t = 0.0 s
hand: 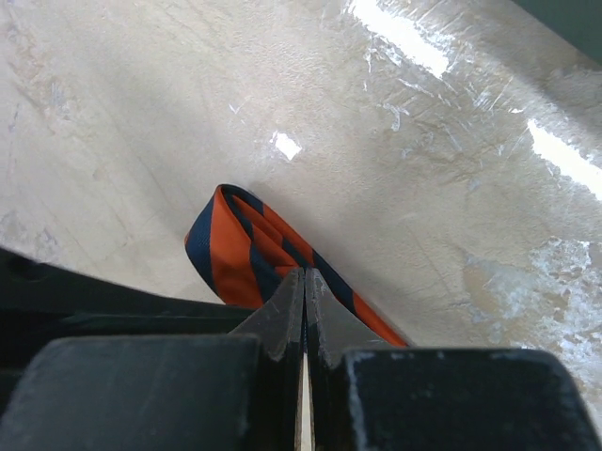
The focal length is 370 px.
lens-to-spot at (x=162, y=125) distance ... 20.7cm
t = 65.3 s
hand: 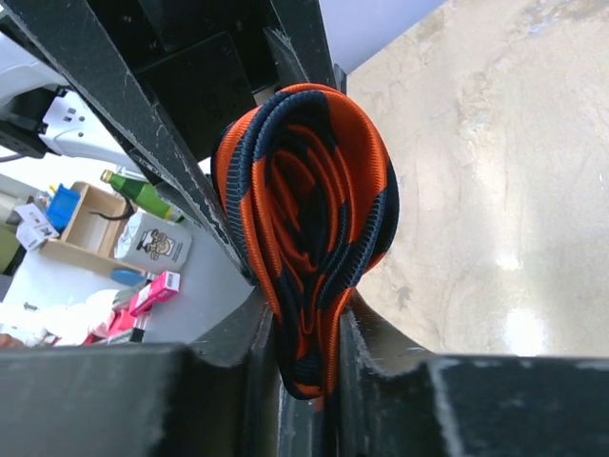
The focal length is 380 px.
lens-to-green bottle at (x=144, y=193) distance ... 79.2cm
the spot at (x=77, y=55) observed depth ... 11.2cm
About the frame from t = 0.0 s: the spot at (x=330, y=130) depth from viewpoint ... 16.8cm
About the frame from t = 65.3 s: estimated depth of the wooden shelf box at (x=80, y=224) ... 200.4cm
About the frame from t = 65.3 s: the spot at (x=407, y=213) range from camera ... 40.6cm
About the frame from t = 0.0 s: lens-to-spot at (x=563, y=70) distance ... 12.9cm
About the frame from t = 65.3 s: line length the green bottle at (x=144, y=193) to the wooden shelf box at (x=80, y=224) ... 150.4cm
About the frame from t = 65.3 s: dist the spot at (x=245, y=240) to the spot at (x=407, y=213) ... 33.2cm
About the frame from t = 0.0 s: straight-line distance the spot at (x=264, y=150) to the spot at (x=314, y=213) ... 4.0cm
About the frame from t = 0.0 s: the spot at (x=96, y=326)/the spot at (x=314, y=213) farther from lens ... the spot at (x=314, y=213)
